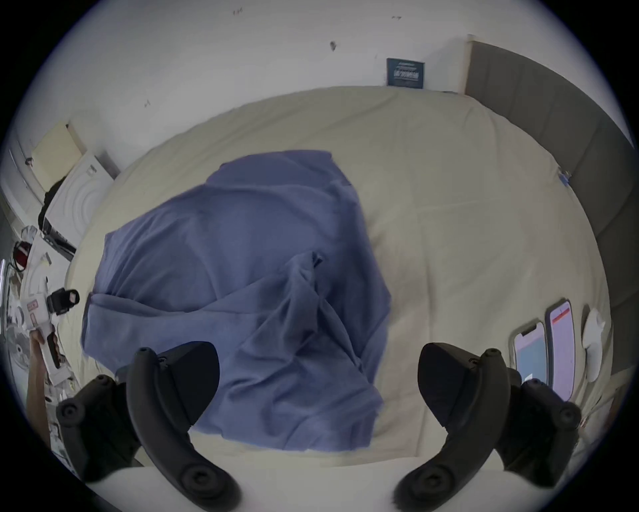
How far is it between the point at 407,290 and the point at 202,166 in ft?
1.460

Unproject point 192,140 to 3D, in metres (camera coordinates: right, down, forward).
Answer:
(-0.437, -0.397, 0.473)

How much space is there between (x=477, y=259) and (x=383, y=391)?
0.573 ft

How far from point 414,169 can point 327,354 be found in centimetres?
26.5

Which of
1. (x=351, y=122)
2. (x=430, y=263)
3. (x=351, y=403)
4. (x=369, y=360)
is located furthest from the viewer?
(x=351, y=122)

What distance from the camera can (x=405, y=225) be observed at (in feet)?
0.654

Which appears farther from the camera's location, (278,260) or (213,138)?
(213,138)

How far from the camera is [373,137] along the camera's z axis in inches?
11.19

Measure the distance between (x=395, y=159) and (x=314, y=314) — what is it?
250 mm

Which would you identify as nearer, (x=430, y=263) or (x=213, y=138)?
(x=430, y=263)

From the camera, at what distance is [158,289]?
19.9 centimetres

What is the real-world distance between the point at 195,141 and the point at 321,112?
0.418m

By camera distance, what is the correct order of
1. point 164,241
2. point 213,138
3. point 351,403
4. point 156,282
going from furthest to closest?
point 213,138
point 164,241
point 156,282
point 351,403

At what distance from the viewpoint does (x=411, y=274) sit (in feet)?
0.575

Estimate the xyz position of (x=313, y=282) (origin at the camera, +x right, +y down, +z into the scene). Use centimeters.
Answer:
(-0.6, 2.5, 17.4)

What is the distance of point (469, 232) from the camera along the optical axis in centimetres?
18.2

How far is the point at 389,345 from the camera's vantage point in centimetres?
15.1

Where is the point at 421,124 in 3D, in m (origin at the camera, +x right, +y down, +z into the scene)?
(0.213, -0.276, 0.297)

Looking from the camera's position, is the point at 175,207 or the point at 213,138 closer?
the point at 175,207

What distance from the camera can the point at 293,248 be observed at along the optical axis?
200mm

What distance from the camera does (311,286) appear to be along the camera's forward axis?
0.168 m

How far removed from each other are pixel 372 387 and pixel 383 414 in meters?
0.033

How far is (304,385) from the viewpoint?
13.4cm
